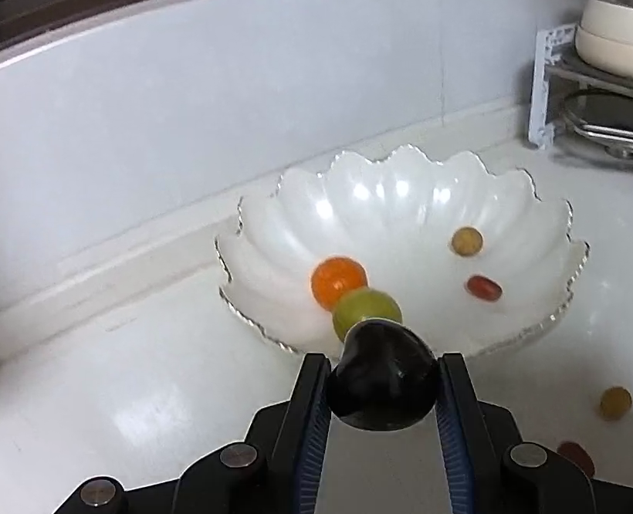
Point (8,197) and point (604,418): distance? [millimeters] Approximately 495 millimetres.
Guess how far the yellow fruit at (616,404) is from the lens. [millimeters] Approximately 255 millimetres.
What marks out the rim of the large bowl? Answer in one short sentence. The rim is scalloped and has a shiny metallic-looking edge.
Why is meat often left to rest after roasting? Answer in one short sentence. Resting helps the meat keep more of its juices when it is cut.
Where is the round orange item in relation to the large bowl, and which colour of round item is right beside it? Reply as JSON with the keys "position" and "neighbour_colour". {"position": "in the bowl", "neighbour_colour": "green"}
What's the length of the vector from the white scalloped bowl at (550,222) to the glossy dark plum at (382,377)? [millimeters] Approximately 312 millimetres.
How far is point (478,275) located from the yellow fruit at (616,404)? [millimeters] Approximately 168 millimetres.
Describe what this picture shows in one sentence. A black gripper holds a glossy dark object in front of a white bowl containing a few small fruit-like items on a pale counter, with a rack of dishes in the corner.
